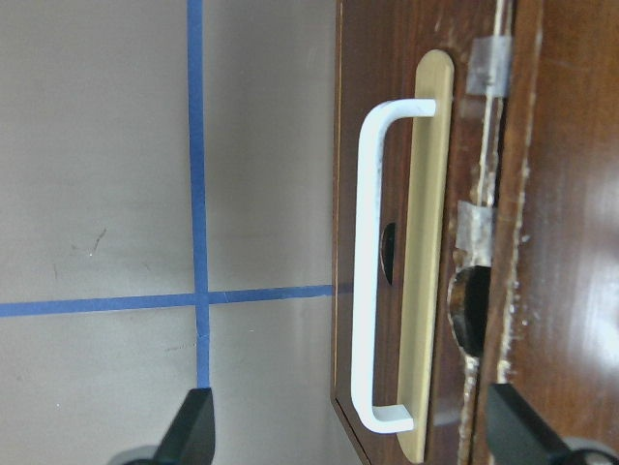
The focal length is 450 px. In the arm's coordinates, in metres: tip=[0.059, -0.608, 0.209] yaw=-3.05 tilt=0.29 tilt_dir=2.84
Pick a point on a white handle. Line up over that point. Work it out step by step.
White handle: pixel (390, 418)
Spot straight below the gripper: (258, 251)
Error right in the picture: about 0.041 m
Error up in the picture: about -0.052 m
Picture right, in the arm's axes = (cos(yaw), sin(yaw)) = (cos(-3.05), sin(-3.05)) = (-0.996, -0.091)
Picture up, in the arm's axes = (-sin(yaw), cos(yaw)) = (0.091, -0.996)
Move = error right * picture right + error up * picture up = 0.041 * (-0.996, -0.091) + (-0.052) * (0.091, -0.996) = (-0.046, 0.048) m
Goal = tip + move = (0.059, -0.608) + (-0.046, 0.048) = (0.013, -0.560) m
Length of the move = sqrt((-0.046)^2 + 0.048^2) = 0.066 m
Lined up before the move (within 0.02 m)? 0.066 >= 0.02, so no
